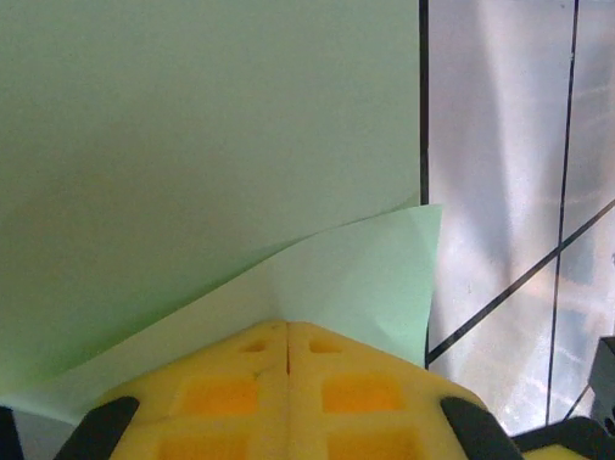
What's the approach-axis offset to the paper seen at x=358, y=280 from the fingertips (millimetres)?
~18 mm
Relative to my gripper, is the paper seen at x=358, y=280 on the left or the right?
right
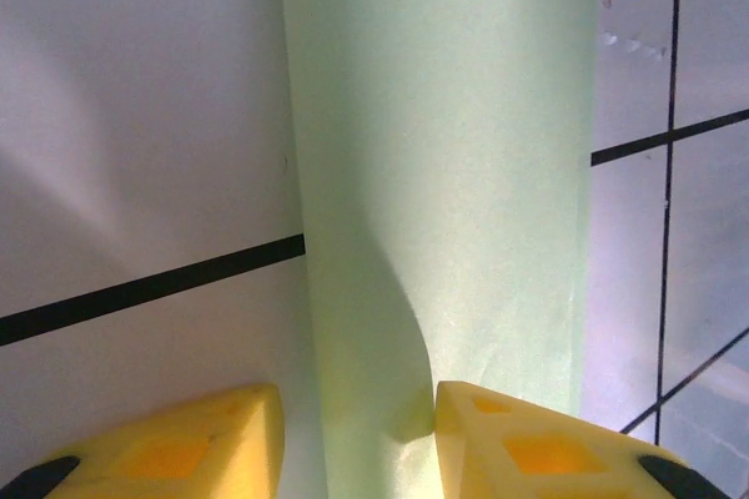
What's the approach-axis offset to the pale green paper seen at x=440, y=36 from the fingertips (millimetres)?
~37 mm
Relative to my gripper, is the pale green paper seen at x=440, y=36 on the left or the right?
right
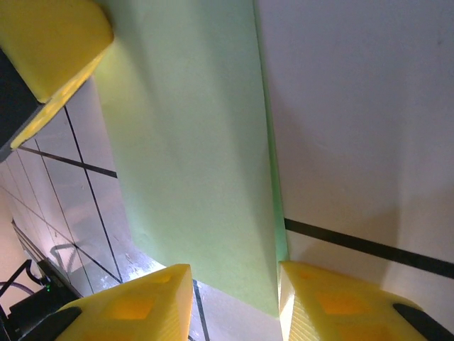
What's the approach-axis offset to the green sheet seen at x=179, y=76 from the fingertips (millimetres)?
~32 mm
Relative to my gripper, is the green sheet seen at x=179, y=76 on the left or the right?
left
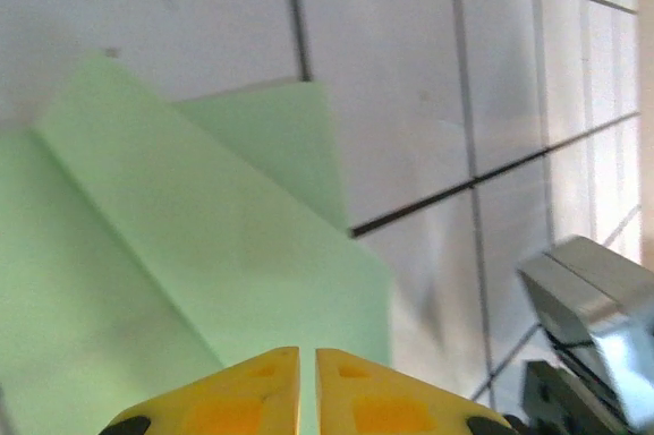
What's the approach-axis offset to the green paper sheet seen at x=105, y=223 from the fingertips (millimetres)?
~11 mm
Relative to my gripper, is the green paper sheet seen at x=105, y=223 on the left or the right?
left
